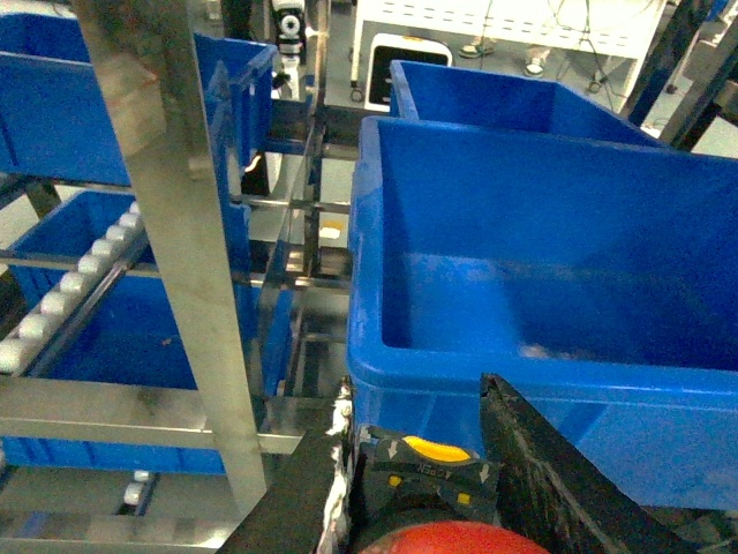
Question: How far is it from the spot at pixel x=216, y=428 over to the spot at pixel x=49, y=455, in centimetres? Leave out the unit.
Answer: 52.2

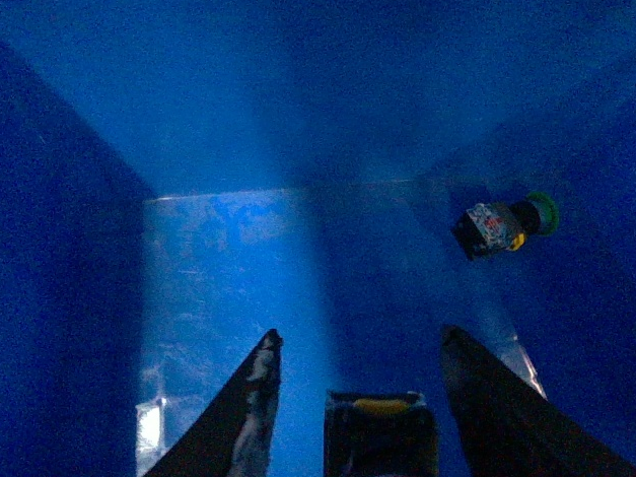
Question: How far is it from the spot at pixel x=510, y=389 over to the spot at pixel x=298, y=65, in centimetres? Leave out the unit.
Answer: 22.0

